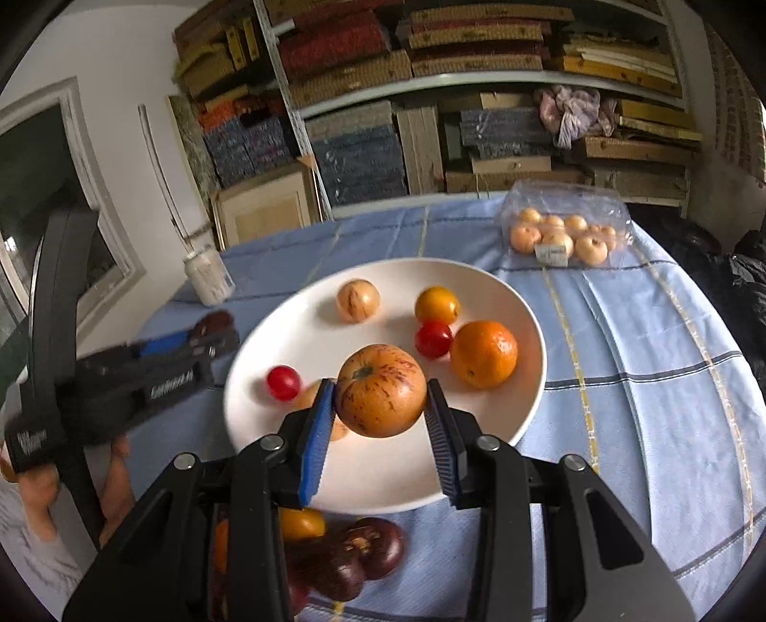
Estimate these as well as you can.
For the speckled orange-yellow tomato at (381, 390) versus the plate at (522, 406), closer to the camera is the speckled orange-yellow tomato.
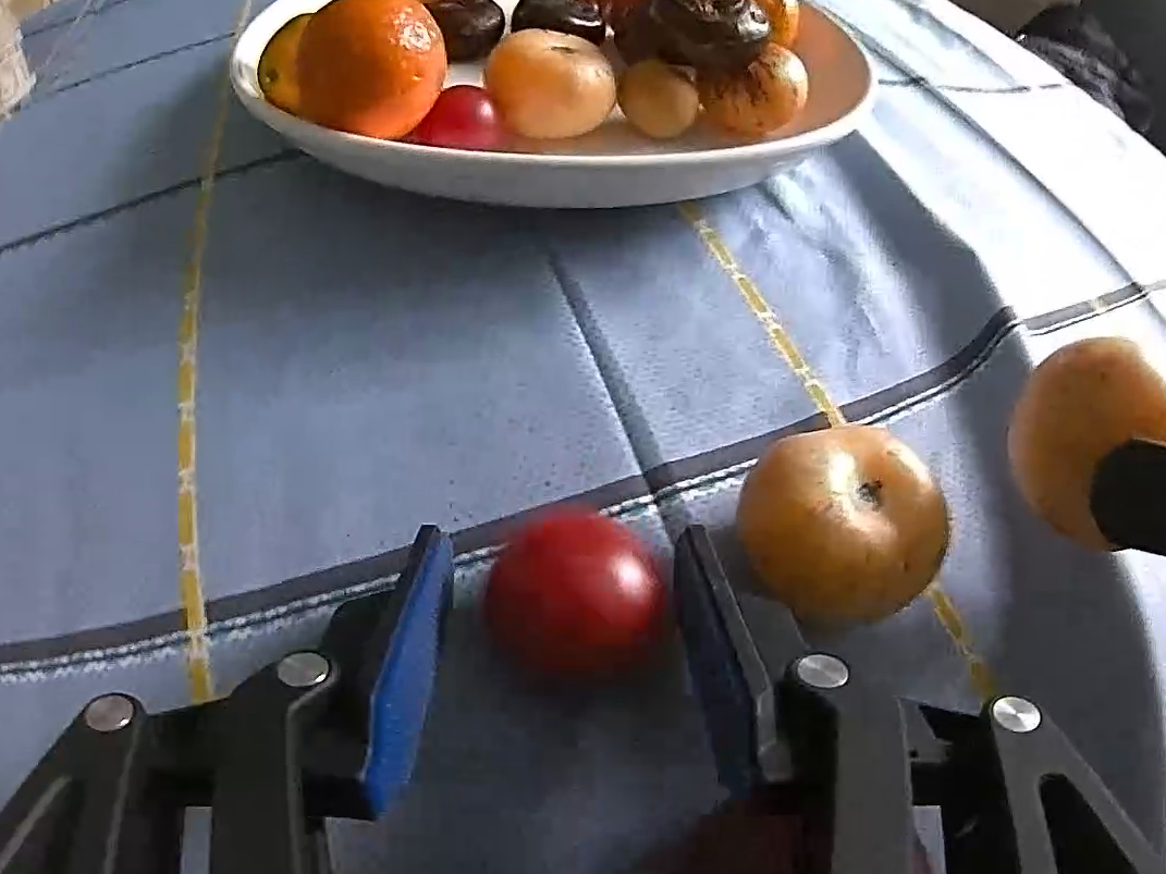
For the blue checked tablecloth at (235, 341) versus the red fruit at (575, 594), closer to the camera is the red fruit.
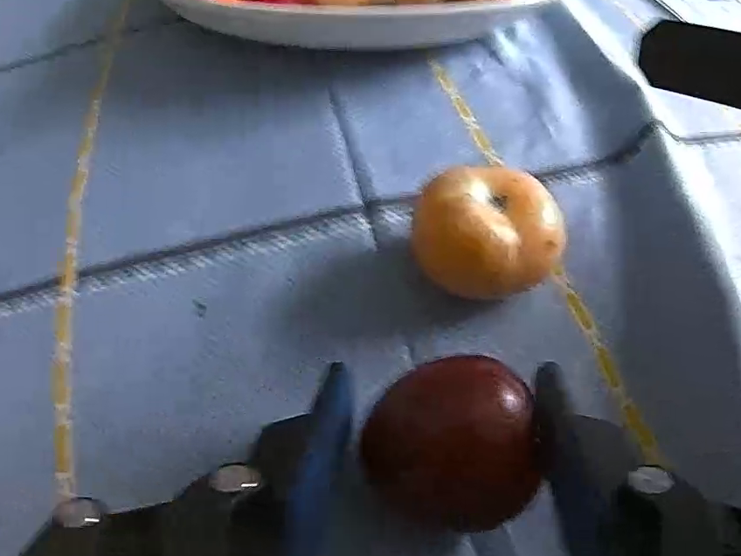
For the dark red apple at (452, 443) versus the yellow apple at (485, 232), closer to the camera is the dark red apple.
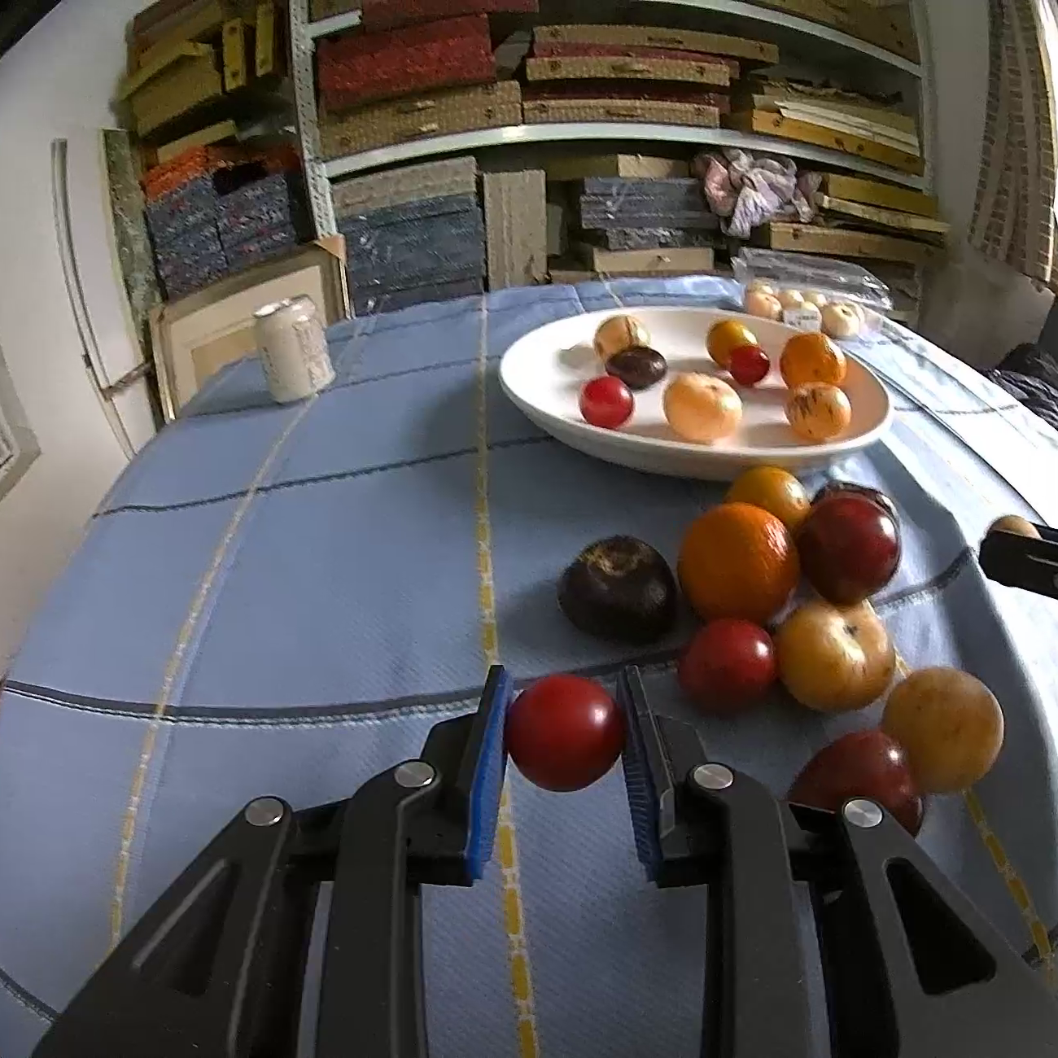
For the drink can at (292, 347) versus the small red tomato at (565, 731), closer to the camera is the small red tomato.
